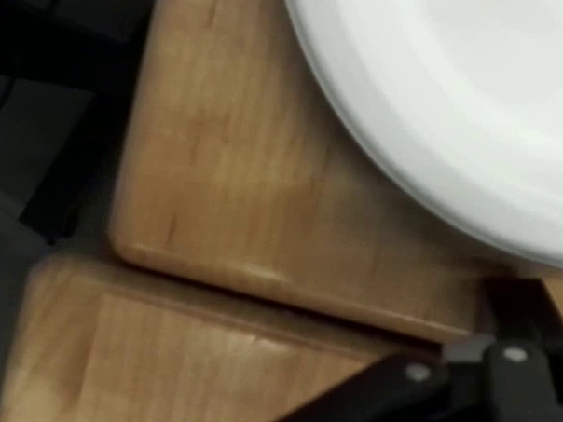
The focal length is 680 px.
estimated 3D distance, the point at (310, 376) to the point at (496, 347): 0.061 meters
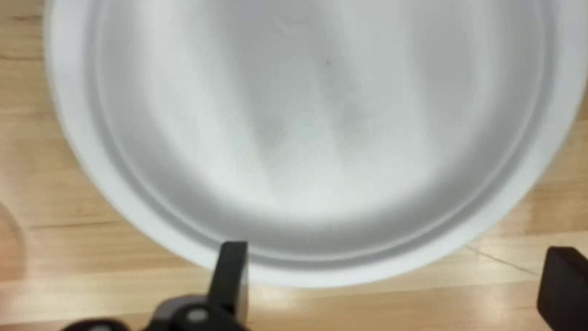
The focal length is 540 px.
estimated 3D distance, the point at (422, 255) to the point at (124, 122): 0.116 meters
